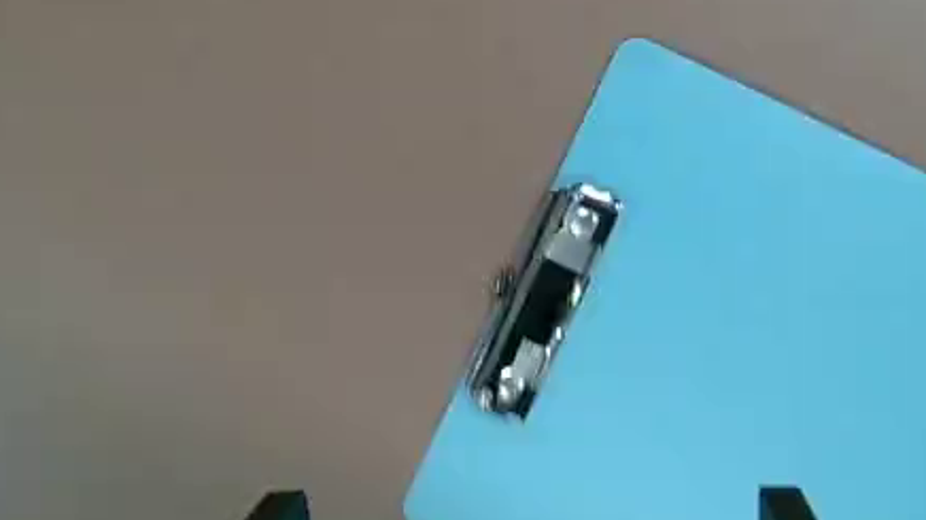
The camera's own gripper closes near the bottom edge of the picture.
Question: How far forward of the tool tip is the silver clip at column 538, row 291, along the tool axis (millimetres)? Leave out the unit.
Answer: 174

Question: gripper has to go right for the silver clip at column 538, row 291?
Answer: no

